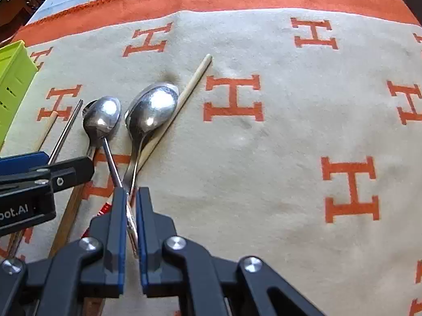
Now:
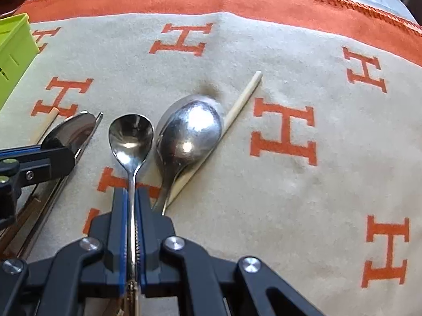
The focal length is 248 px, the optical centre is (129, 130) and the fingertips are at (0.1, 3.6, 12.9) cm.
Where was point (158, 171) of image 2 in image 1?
[128, 143]
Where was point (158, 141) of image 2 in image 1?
[127, 122]
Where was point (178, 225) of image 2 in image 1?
[149, 181]
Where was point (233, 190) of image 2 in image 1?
[191, 149]
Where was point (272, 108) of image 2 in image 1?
[221, 81]
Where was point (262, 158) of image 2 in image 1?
[214, 121]
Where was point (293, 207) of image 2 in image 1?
[244, 156]
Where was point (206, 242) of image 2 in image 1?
[173, 190]
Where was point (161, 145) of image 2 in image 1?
[130, 124]
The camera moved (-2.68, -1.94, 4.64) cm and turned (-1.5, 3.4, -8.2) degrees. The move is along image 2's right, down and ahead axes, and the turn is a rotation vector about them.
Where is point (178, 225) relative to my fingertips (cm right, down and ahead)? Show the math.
Match in image 1: (149, 181)
Lens distortion: small
Without the rotation = (149, 181) rotated by (1.5, -3.4, 8.2) degrees = (127, 175)
Disparity in x = 127 - 178 = -51 px
Pixels from centre = 127 - 129 = -2 px
Depth = (focal length · move right - pixels from centre · move ahead) / disparity = (248 · (-2.68) - (-2) · 4.64) / (-51) = (-664.64 - (-9.28)) / (-51) = -655.36 / (-51) = 12.9 cm
Right of the camera ≈ 2.7 cm
Down from the camera ≈ 5.3 cm
Offset = (right, down, depth) - fingertips = (2.7, 5.3, 12.9) - (0.1, 3.6, 12.9) = (2.6, 1.7, 0.0) cm
Is that point where the fingertips would close? maybe
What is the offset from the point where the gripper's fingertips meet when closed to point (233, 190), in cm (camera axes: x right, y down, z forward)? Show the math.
Match in image 1: (191, 149)
Lens distortion: too large to triangulate
Depth by eye ≈ 12.7 cm
Right of the camera ≈ 5.8 cm
Down from the camera ≈ 3.3 cm
Offset = (right, down, depth) - fingertips = (5.8, 3.3, 12.7) - (0.1, 3.6, 12.9) = (5.7, -0.3, -0.2) cm
Is that point where the fingertips would close? no
